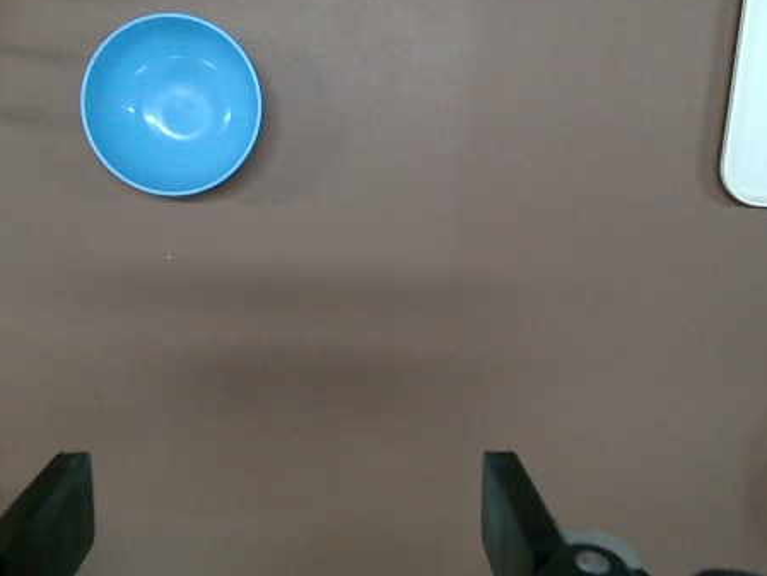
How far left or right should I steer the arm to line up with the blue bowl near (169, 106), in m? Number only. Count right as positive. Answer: -0.120
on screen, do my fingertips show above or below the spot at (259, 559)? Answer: above
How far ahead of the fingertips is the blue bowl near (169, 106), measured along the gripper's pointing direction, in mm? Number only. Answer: 377
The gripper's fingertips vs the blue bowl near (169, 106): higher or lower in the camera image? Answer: lower
